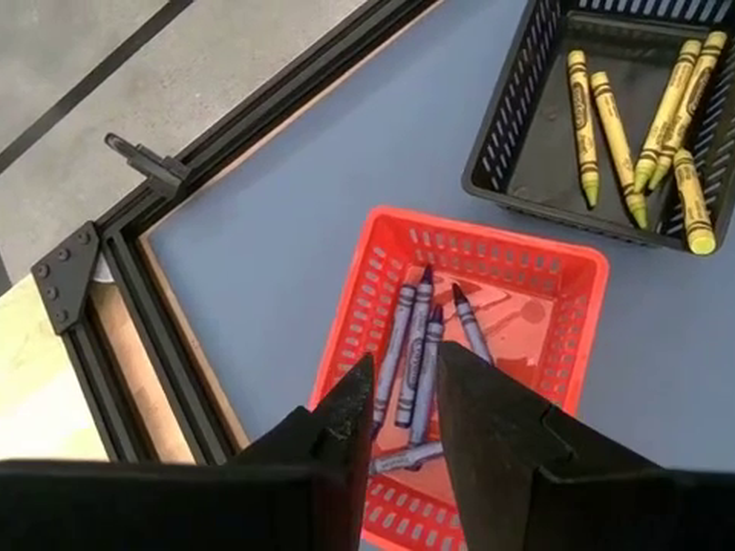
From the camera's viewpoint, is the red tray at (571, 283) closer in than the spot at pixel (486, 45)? yes
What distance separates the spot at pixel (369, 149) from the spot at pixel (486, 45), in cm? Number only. 9.6
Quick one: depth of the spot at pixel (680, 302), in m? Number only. 0.258
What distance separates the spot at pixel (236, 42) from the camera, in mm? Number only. 1240
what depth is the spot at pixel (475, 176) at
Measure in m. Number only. 0.248
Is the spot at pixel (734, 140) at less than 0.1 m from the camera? no
